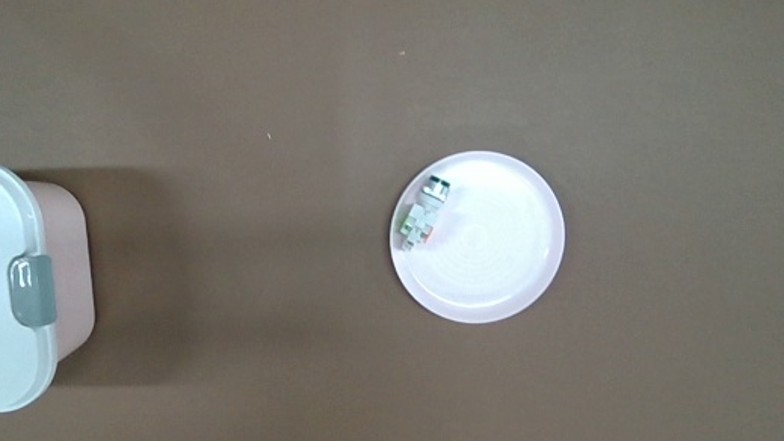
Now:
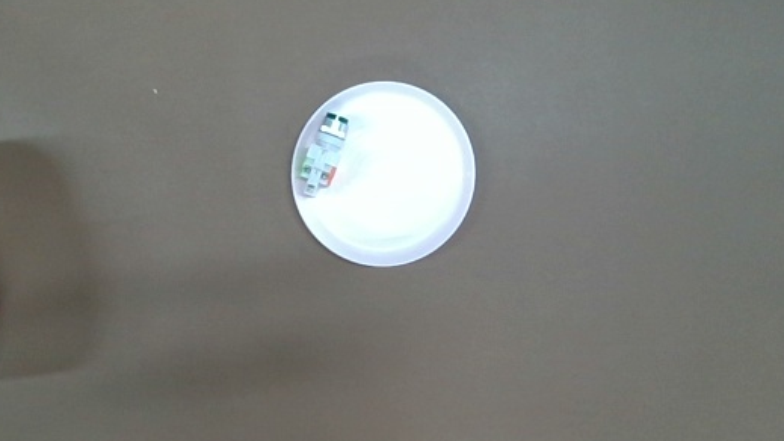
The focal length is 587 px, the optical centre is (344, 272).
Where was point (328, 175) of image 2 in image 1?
[426, 234]
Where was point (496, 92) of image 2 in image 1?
[591, 172]
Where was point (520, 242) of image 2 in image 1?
[597, 313]
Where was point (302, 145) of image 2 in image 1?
[404, 203]
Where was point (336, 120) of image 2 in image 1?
[438, 183]
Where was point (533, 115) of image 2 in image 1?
[625, 196]
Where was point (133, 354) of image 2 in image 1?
[219, 376]
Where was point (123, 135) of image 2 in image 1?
[234, 173]
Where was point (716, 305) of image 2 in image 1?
[778, 392]
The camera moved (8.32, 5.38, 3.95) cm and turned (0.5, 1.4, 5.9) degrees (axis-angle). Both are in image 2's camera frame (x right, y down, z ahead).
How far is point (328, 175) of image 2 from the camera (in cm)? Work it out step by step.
In image 1: (426, 234)
Lens distortion: small
Corrected for the turn = (426, 234) rotated by (-0.5, -1.4, -5.9) degrees = (407, 232)
Shift in x = 407 - 328 = 79 px
Pixels from centre = 407 - 344 = 63 px
Depth = (focal length · move right - pixels from centre · move ahead) / shift = (587 · 8.32 - 63 · 3.95) / 79 = (4883.84 - 248.85) / 79 = 4634.99 / 79 = 58.7 cm
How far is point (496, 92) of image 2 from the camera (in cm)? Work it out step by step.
In image 1: (591, 172)
Lens distortion: small
Corrected for the turn = (591, 172) rotated by (-0.5, -1.4, -5.9) degrees = (563, 154)
Shift in x = 563 - 496 = 67 px
Pixels from centre = 563 - 344 = 219 px
Depth = (focal length · move right - pixels from centre · move ahead) / shift = (587 · 8.32 - 219 · 3.95) / 67 = (4883.84 - 865.05) / 67 = 4018.79 / 67 = 60.0 cm
